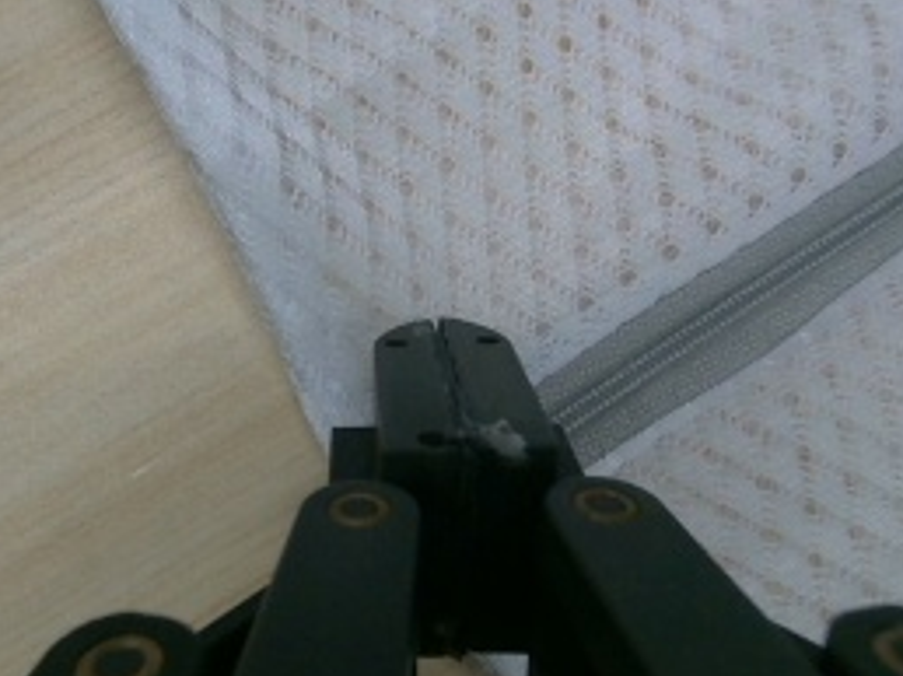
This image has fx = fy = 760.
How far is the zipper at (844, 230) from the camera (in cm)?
13.0
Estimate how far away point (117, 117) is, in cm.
11.3
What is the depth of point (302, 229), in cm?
11.7
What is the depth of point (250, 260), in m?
0.114
